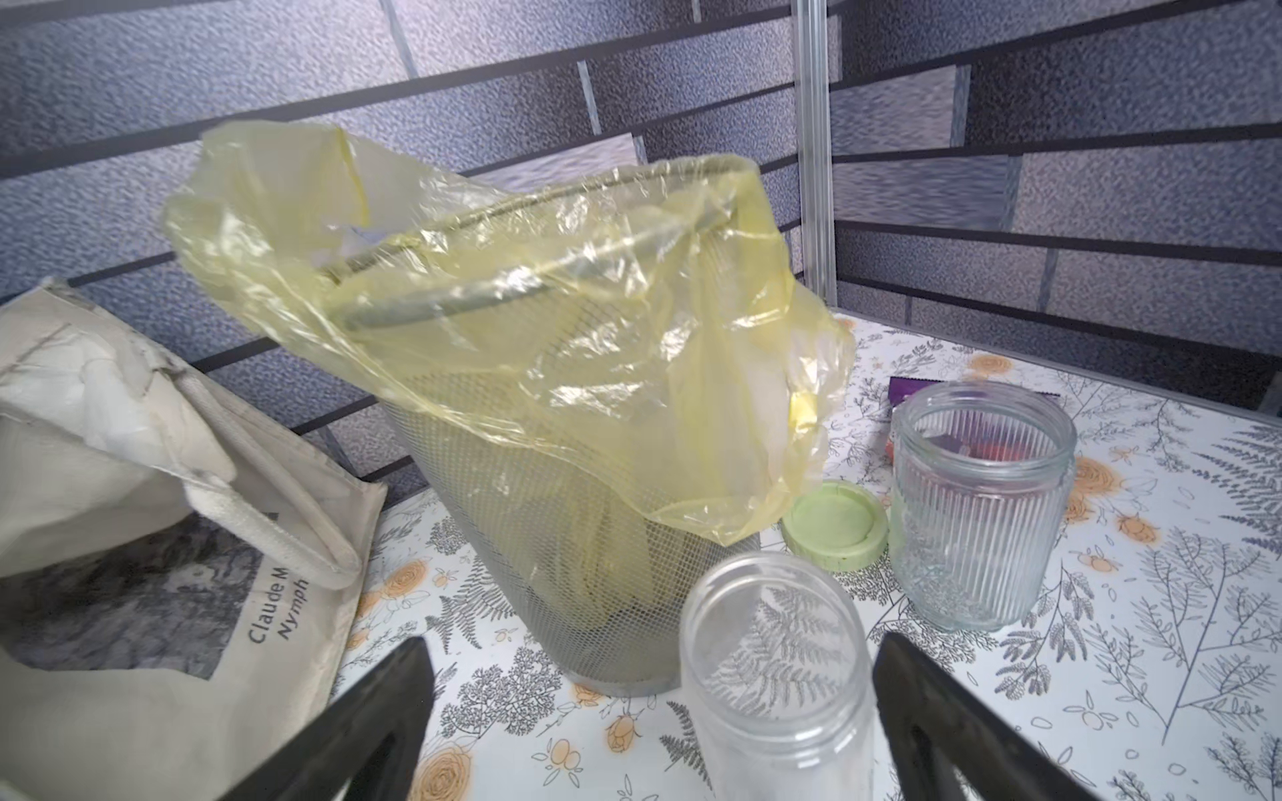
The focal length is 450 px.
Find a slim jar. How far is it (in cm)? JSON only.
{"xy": [985, 440], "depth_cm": 25.9}
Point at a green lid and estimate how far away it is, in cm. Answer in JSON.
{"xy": [834, 521], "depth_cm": 36.3}
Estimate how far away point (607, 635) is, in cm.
25.7
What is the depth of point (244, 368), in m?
0.460
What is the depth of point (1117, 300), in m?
0.470
